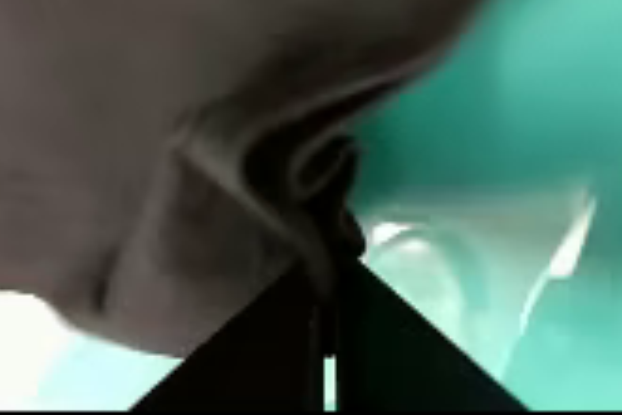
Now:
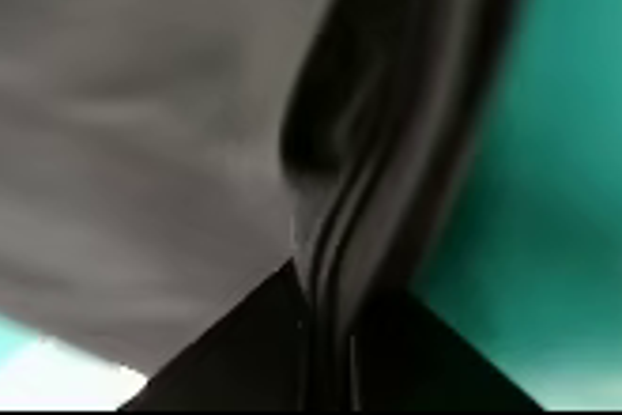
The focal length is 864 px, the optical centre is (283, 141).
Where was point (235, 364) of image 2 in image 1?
on the gripper
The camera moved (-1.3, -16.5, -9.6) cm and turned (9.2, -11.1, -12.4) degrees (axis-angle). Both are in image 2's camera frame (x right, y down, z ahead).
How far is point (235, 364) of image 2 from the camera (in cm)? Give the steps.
In image 1: it moves with the camera, so can't triangulate
Estimated depth ≈ 11.5 cm
